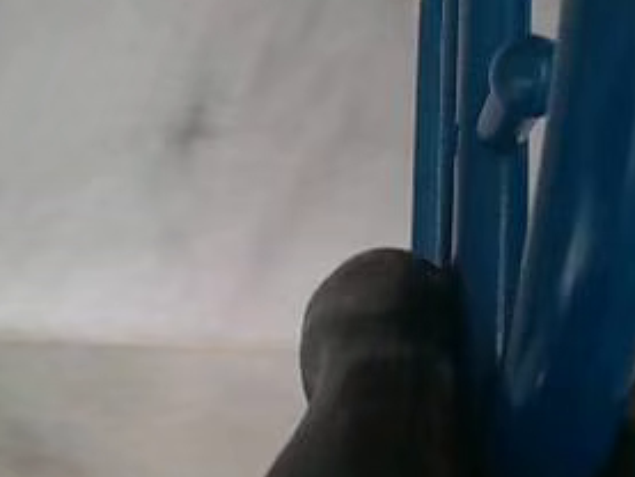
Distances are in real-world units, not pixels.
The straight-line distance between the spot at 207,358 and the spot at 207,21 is 228 mm.
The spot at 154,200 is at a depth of 623 mm.
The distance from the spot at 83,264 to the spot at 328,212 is 175 mm.
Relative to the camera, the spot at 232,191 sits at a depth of 614 mm.
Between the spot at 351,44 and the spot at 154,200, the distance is 168 mm.
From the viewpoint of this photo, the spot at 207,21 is 595 mm away.
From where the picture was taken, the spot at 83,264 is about 641 mm away.
